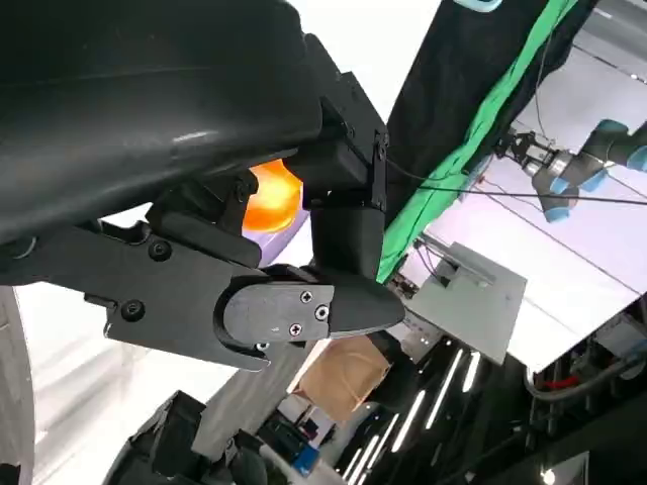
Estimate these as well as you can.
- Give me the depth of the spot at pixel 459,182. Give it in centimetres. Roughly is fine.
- About 119 centimetres.
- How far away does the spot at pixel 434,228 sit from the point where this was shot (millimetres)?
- Somewhere near 2305 millimetres.
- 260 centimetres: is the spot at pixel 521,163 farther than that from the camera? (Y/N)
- N
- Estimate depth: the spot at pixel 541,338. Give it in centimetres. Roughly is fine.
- Looks like 220 centimetres.
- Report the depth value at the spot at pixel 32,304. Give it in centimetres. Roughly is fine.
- Around 23 centimetres.
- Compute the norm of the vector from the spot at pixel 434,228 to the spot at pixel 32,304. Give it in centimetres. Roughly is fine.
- Best guess: 222 centimetres.
